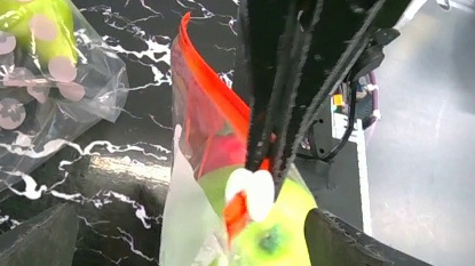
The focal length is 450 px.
Q: Which of the gripper's sides, right or left, faces away from the green apple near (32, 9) from the wrist camera's view?
A: Right.
Q: In the camera's view, shifting the gripper which way, right or left, would widen the sideways gap to the green apple?
A: Right.
